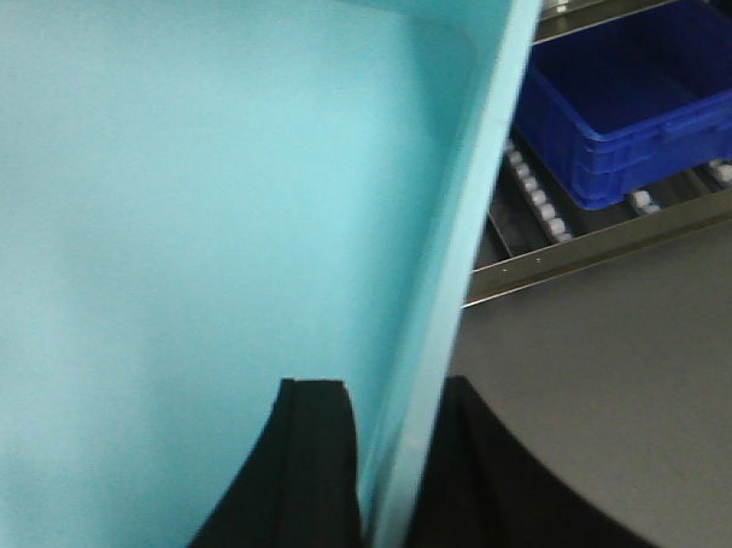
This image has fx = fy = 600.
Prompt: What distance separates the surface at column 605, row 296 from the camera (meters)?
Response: 1.001 meters.

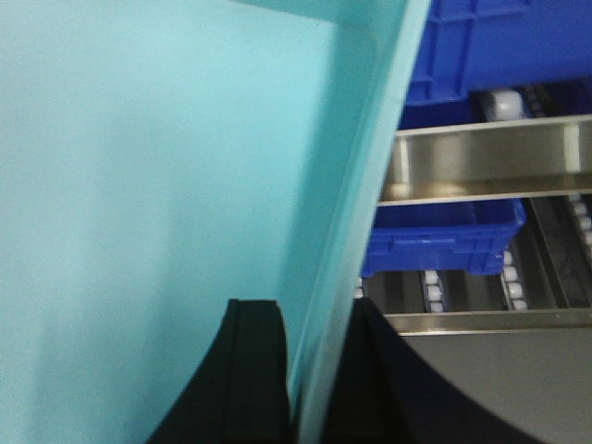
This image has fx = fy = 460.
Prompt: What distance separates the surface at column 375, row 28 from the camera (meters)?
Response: 0.153 meters.

